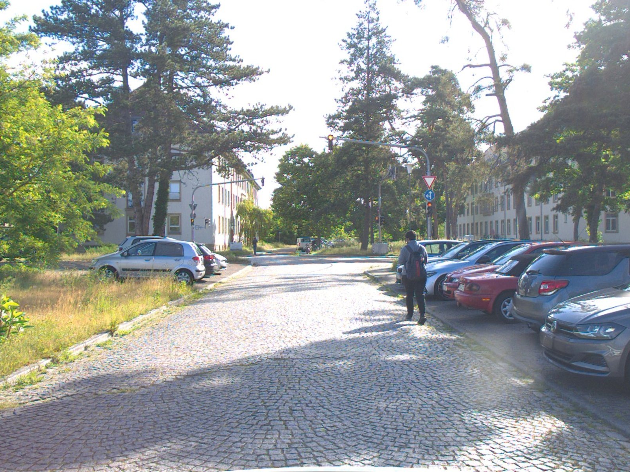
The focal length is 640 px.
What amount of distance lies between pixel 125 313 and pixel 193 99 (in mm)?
34042

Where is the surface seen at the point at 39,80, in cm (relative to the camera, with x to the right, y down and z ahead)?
(-850, -458, 1969)

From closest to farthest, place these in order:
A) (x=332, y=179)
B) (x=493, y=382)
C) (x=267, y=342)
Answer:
(x=493, y=382)
(x=267, y=342)
(x=332, y=179)

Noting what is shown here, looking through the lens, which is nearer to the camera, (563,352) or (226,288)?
(563,352)

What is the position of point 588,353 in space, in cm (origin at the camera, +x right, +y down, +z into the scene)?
(285, 116, 660)

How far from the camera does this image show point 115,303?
14840mm

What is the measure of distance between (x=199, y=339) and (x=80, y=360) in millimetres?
1895

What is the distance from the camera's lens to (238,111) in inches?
1784

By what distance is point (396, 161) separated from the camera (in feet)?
205

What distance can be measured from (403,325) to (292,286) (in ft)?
31.0

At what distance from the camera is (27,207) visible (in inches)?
733

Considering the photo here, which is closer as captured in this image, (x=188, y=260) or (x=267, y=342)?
(x=267, y=342)

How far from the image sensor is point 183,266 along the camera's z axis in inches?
825

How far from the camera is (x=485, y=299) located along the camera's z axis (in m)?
11.9

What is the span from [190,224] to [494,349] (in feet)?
206

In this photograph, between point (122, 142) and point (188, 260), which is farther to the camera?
point (122, 142)

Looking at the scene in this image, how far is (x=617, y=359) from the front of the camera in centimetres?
639

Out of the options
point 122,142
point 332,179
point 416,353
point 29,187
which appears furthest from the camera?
point 332,179

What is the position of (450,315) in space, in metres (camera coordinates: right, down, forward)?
(2.81, 1.57, 13.17)

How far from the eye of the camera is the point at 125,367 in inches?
311

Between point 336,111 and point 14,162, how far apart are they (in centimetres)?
5140

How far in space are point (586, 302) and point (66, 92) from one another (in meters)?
35.2

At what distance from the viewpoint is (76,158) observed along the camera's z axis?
18838mm
